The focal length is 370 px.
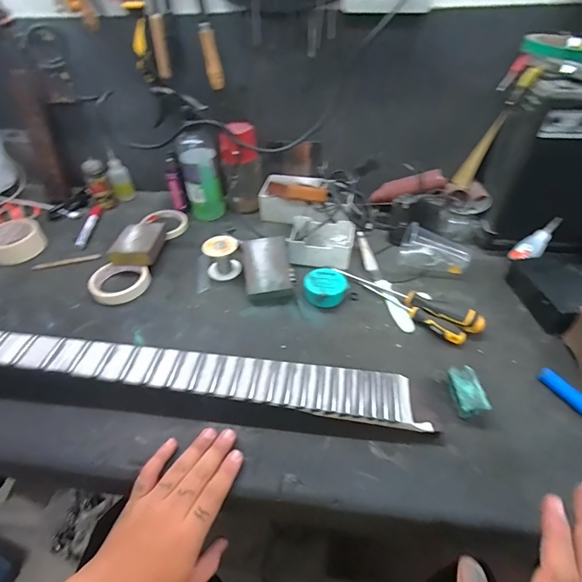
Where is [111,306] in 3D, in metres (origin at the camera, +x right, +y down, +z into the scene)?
(-0.287, 0.025, 0.585)

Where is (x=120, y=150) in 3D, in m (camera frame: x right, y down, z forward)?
(-0.351, -0.288, 0.753)

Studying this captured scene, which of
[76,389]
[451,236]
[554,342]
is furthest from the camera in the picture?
[451,236]

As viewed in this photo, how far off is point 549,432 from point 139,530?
0.46 meters

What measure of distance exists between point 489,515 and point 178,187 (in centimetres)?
70.9

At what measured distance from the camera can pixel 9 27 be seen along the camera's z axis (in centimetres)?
59.2

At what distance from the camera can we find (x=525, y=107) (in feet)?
1.71

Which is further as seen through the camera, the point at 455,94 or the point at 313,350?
the point at 455,94

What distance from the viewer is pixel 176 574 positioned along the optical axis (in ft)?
1.11

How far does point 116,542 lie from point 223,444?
0.13 metres

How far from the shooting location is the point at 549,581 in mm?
254

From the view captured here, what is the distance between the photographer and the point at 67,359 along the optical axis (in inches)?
17.96

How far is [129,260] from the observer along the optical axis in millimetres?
614

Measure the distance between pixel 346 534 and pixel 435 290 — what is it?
0.70m

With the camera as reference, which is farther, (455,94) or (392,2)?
(455,94)

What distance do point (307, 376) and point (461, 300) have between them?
0.952 ft

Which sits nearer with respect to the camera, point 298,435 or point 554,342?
point 298,435

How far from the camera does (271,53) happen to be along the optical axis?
618mm

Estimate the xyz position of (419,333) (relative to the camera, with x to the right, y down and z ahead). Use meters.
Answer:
(0.185, 0.062, 0.527)

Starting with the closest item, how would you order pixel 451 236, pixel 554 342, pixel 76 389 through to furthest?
pixel 76 389 → pixel 554 342 → pixel 451 236

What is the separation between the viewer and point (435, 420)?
43.0 centimetres

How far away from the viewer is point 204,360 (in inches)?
18.15

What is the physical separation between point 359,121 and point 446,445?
0.58m
